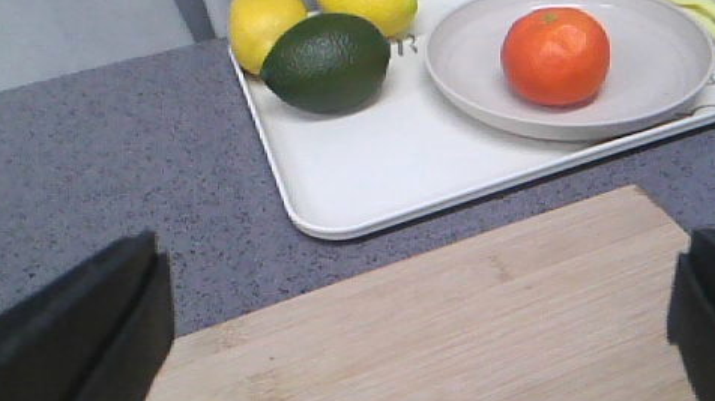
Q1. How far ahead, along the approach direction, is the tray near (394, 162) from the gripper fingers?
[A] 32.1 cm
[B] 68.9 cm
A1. A

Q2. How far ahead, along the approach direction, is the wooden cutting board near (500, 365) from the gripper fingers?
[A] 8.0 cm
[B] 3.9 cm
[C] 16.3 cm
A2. C

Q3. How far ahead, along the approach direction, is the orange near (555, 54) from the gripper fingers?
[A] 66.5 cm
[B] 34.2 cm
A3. B

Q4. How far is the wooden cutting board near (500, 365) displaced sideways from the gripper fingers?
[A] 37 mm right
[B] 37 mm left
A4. A

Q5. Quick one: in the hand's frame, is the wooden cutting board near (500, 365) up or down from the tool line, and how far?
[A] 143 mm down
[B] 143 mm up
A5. A

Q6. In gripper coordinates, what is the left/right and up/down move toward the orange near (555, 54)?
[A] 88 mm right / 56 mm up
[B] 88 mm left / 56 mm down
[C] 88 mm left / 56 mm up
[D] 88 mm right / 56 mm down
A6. D

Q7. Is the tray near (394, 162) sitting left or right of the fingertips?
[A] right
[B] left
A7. B

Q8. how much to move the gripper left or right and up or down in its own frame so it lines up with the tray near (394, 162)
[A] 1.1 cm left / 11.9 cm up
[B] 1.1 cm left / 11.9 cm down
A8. B

